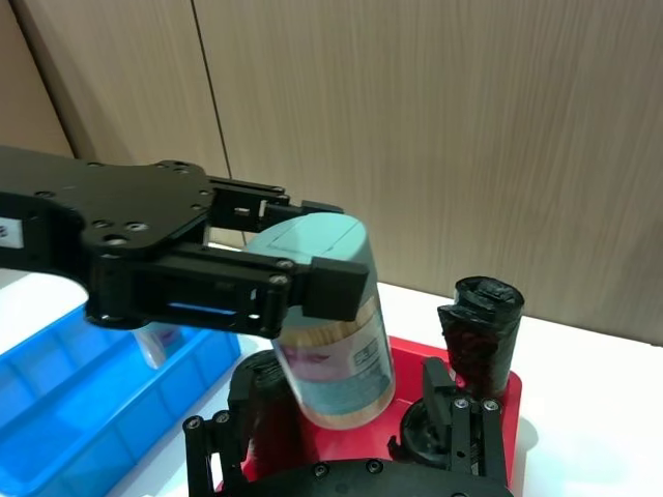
[request] Work out how far the surface at (524, 354) is from the camera's viewpoint. Give it in cm.
[reply] Somewhere near 45.5 centimetres.
[request] camera to the surface at (324, 257) distance pls
Give it in cm.
[reply] 13.9 centimetres.
[request] What depth does the camera see the surface at (211, 138) at? Give it in cm.
[reply] Looks like 60.9 centimetres.
[request] Tell me the distance from the viewpoint to the surface at (288, 347). Give it in cm.
[reply] Depth: 15.1 centimetres.
[request] How far is it from the surface at (288, 347) over to the surface at (444, 247)? Give it in cm.
[reply] Straight line: 39.9 centimetres.
[request] What's the camera's distance to the surface at (444, 247)? Give it in cm.
[reply] About 51.3 centimetres.
[request] Tell me how far into the scene the surface at (592, 123) sits, measured from the camera. Give it in cm.
[reply] The camera is 37.3 centimetres from the surface at (592, 123).
[request] Estimate the distance between the camera and the surface at (298, 216). Give it in cm.
[reply] Maybe 17.3 centimetres.
